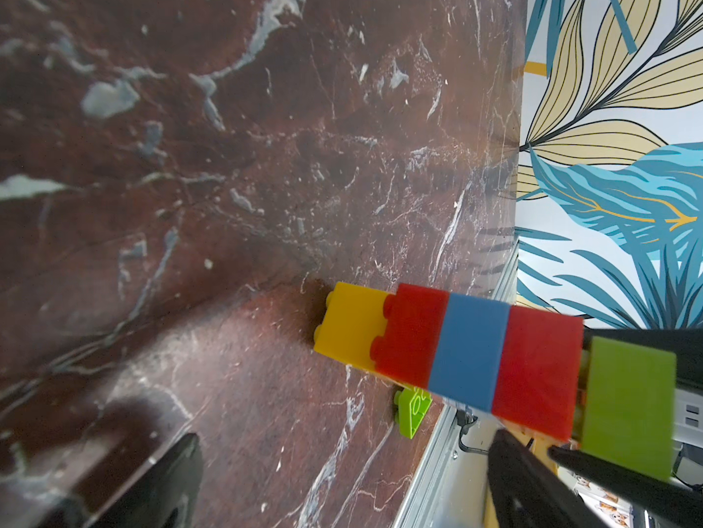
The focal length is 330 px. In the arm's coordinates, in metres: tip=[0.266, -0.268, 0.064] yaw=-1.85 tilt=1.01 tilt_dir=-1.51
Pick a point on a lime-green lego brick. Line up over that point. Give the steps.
Lime-green lego brick: pixel (631, 379)
Where the gripper would land: (236, 390)
Offset right in the picture ≈ 0.045 m
Offset up in the picture ≈ 0.018 m
Picture right, in the arm's axes = (cos(yaw), sin(yaw)) = (cos(-1.85), sin(-1.85)) = (-0.276, -0.961)
Picture up, in the arm's axes = (-sin(yaw), cos(yaw)) = (0.961, -0.276)
Move = offset right · picture right + offset up · picture up = 0.045 · (-0.276, -0.961) + 0.018 · (0.961, -0.276) = (0.005, -0.048) m
New position = tip + move = (0.266, -0.268) + (0.005, -0.048) = (0.271, -0.316) m
Distance to move = √(0.005² + (-0.048)²) = 0.048 m
Lined up before the move (within 0.02 m)? 0.048 ≥ 0.02, so no
